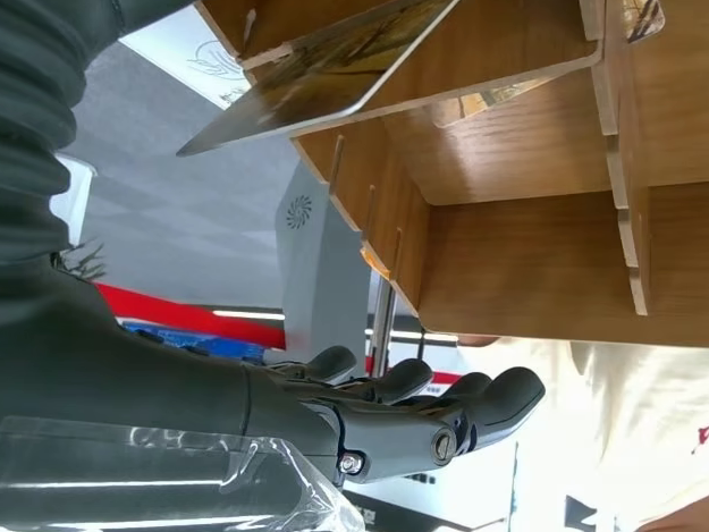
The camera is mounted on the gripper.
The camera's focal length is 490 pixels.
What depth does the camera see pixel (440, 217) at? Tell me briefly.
Seen from the camera, pixel (440, 217) lies at a depth of 24.2 centimetres.
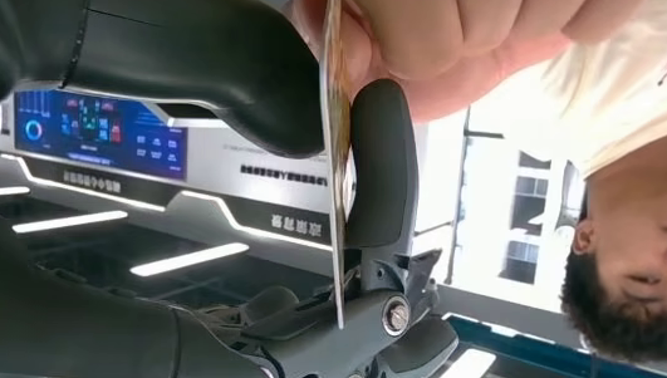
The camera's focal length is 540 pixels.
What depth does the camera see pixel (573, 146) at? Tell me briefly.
Seen from the camera, pixel (573, 146) lies at a depth of 70.7 centimetres.
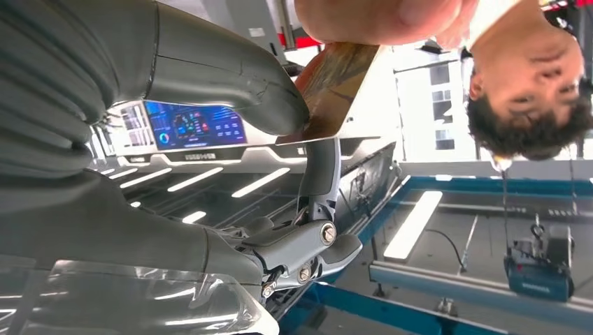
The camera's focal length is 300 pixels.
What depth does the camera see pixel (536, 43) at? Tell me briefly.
Seen from the camera, pixel (536, 43) lies at a depth of 57.7 centimetres.
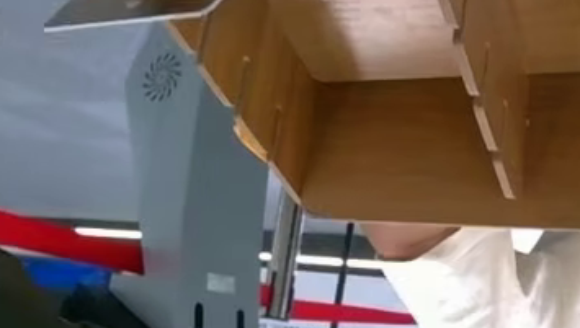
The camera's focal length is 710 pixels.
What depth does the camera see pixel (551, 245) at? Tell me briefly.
Seen from the camera, pixel (551, 245) lies at a depth of 75.9 centimetres.
